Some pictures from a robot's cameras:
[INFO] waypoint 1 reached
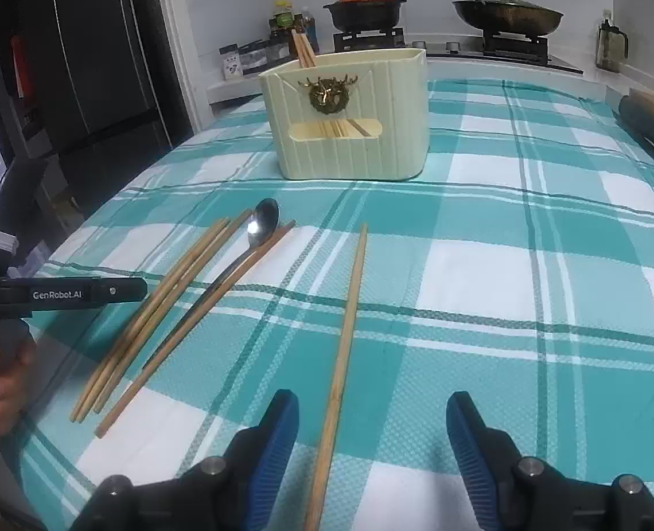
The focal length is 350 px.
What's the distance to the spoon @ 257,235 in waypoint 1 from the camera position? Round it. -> about 0.29 meters
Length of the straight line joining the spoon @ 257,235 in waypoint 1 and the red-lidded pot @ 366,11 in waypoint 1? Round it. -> about 0.90 meters
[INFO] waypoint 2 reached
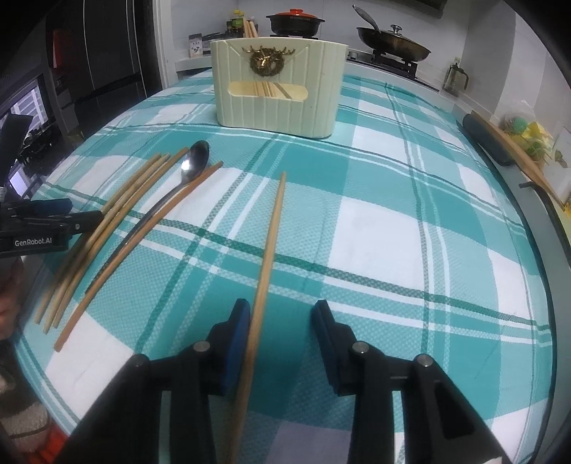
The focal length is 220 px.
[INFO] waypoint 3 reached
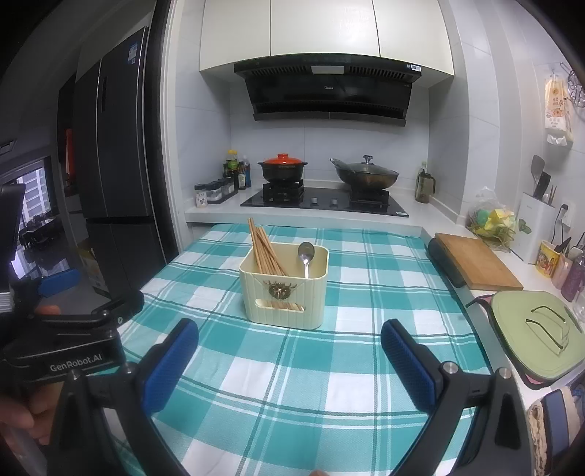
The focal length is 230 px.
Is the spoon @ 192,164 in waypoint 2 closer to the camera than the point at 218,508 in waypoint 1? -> no
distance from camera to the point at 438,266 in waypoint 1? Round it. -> about 0.24 meters
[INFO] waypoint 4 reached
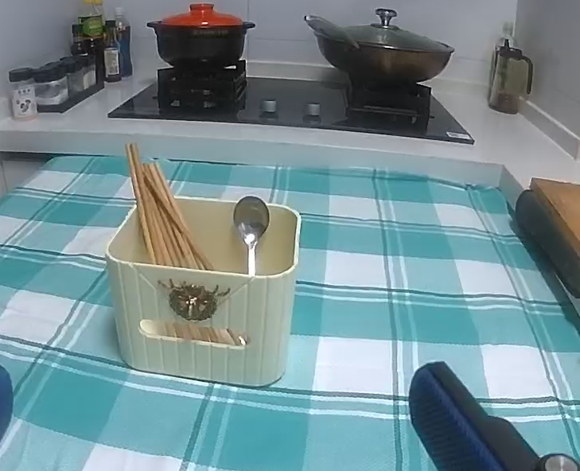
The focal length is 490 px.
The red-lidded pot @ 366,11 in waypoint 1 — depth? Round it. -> about 0.82 meters
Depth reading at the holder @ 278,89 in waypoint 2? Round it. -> about 0.20 meters
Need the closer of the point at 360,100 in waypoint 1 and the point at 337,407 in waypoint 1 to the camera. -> the point at 337,407 in waypoint 1
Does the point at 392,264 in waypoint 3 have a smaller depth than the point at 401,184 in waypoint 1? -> no
